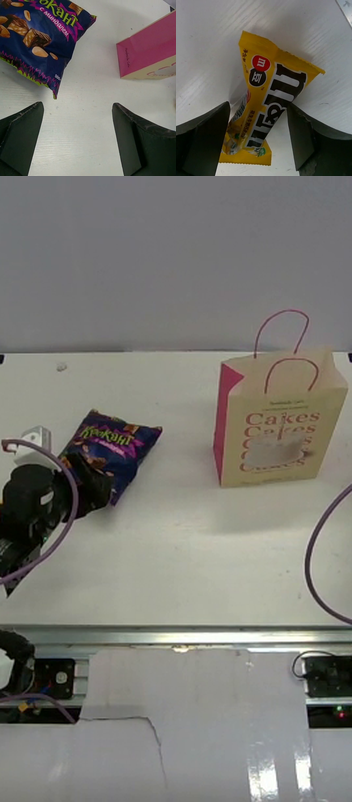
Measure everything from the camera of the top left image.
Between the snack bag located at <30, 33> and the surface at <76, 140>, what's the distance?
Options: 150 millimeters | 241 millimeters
241 millimeters
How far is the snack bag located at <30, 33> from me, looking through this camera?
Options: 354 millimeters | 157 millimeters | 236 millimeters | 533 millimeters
236 millimeters
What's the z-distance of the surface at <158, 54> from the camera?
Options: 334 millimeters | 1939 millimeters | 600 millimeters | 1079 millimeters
334 millimeters
